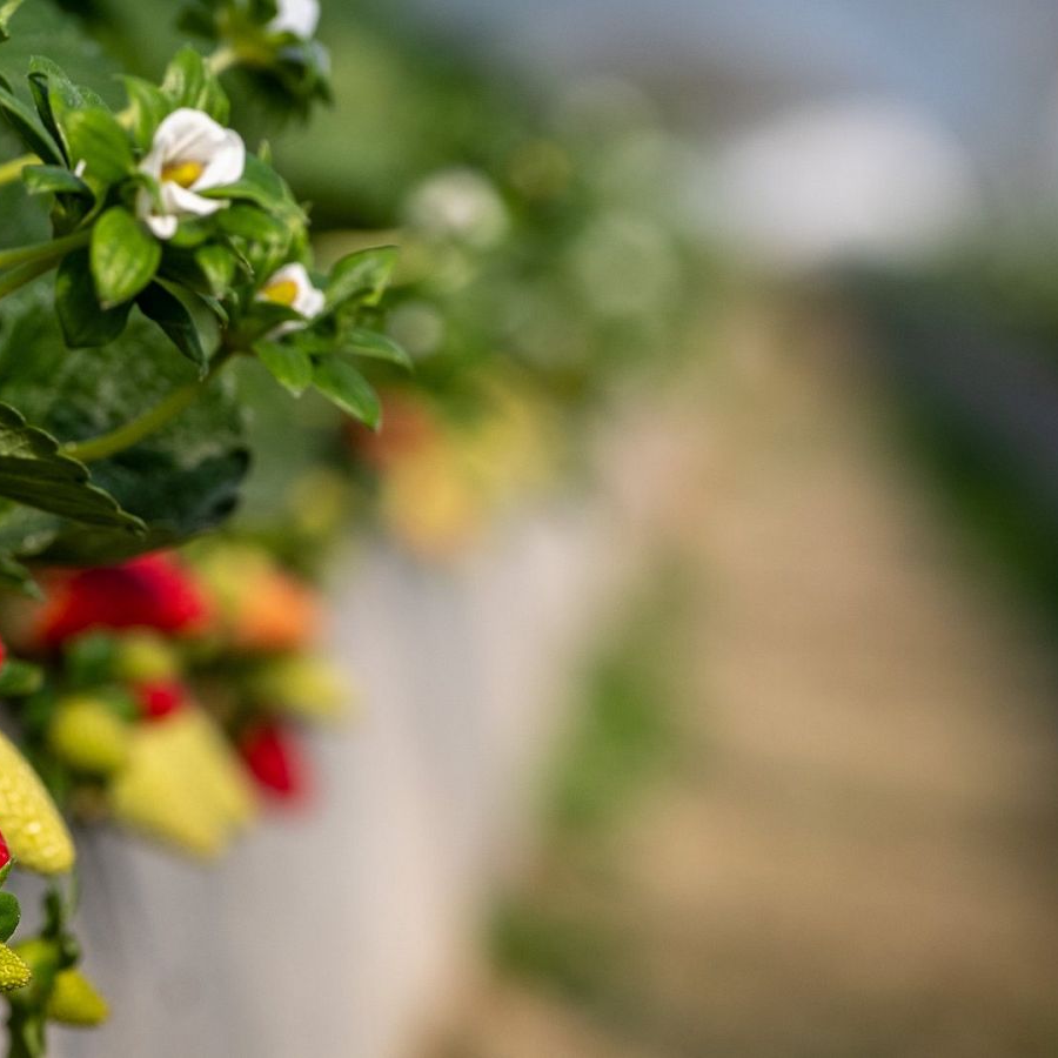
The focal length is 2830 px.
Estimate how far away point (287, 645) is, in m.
0.93
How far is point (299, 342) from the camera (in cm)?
55.4
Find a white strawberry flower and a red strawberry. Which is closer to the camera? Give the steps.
White strawberry flower: at (187, 169), depth ≈ 52.3 cm
Red strawberry: at (124, 600), depth ≈ 74.0 cm
Comparison: 52.3 < 74.0
Closer to the camera: white strawberry flower
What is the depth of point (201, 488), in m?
0.61
